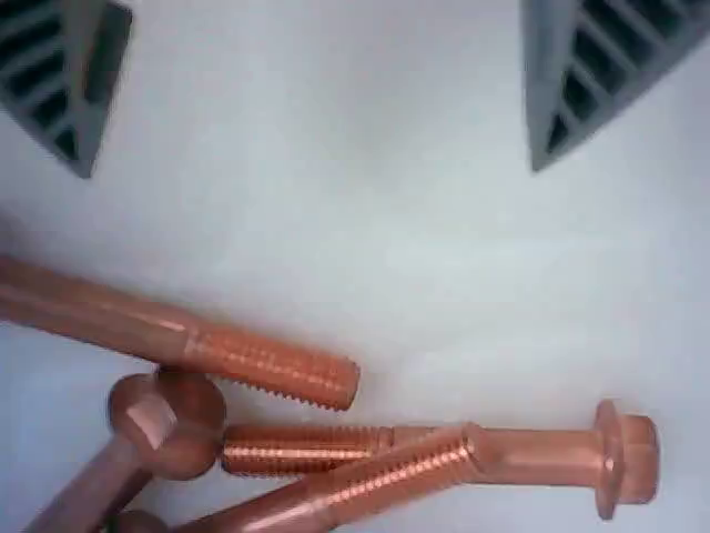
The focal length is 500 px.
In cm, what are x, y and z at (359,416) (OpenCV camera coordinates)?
(0.5, 4.9, 15.9)

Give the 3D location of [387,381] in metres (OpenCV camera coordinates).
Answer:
(0.014, 0.039, 0.162)

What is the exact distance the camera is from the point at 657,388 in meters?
0.162

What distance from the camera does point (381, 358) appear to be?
0.164 meters

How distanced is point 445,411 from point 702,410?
8.1cm

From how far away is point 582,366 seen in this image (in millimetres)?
163

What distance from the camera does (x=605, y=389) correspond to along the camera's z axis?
161 mm

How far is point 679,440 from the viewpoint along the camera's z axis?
0.157 m

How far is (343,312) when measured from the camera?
167 mm

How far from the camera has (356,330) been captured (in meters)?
0.166

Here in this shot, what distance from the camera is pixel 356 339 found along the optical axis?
16.5cm
